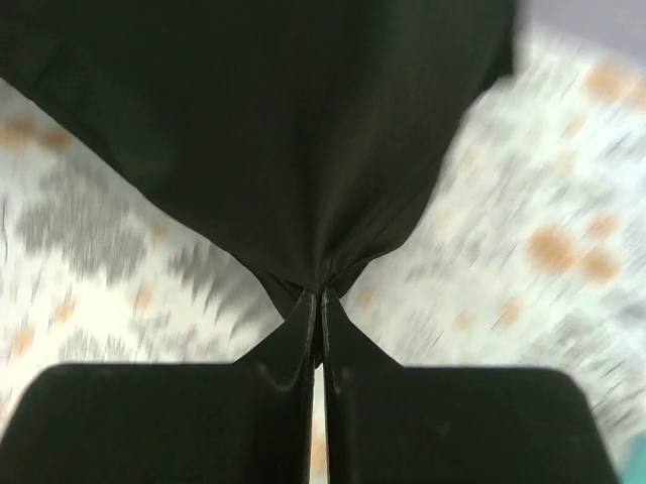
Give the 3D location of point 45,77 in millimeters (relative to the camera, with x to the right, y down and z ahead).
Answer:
(-191, -117, 270)

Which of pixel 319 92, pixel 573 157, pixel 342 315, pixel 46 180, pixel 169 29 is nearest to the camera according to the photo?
pixel 342 315

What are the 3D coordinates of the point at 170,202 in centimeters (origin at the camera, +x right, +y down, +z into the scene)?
(-9.3, -2.7, 24.1)

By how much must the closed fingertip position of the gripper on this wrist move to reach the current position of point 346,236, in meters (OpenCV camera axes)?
(0.013, -0.024, 0.050)

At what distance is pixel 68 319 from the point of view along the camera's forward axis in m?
0.319

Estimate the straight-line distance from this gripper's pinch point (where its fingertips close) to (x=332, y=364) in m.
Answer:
0.070

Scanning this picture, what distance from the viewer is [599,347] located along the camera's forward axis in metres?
0.327

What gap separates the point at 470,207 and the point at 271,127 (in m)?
0.229

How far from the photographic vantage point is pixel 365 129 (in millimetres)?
197

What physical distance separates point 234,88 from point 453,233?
0.232 meters

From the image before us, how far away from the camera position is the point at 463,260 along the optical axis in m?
0.351

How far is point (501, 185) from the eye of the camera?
381 mm

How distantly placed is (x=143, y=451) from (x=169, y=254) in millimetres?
336

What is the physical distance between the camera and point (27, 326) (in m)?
0.316

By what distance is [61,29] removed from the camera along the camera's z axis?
0.851 feet

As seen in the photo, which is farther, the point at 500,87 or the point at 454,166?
the point at 500,87

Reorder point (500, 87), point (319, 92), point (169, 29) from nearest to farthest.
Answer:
1. point (319, 92)
2. point (169, 29)
3. point (500, 87)

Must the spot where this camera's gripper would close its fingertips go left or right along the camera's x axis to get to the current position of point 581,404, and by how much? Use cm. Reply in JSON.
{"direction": "right", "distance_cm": 2.2}

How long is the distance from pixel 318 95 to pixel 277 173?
46 millimetres

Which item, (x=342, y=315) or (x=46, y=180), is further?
(x=46, y=180)

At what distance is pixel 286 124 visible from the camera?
212 millimetres

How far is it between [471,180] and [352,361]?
1.120 ft

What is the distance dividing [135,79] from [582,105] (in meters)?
0.436

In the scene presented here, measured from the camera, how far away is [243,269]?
13.35 inches

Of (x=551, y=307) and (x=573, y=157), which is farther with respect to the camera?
(x=573, y=157)

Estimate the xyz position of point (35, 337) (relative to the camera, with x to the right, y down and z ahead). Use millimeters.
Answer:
(-230, 73, 313)

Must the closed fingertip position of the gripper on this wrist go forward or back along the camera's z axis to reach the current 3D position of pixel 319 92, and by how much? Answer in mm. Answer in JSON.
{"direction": "forward", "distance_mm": 55}
